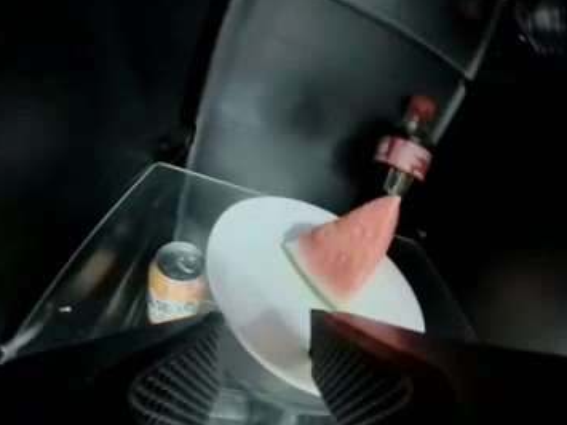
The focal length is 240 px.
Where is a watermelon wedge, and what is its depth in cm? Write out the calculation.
Pixel: (334, 256)
Opposite edges: (307, 280), (395, 230)
Apparent size = sqrt((395 - 307)^2 + (280 - 230)^2) = 101 px
True size: about 6.3 cm
Depth = focal length * true size / apparent size = 240 * 6.3 / 101 = 15.0 cm
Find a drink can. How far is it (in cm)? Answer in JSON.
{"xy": [179, 264], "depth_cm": 24.4}
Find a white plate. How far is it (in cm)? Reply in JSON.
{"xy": [261, 293], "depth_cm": 13.0}
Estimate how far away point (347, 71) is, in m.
0.234
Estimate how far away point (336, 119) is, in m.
0.258
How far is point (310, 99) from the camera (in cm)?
24.9
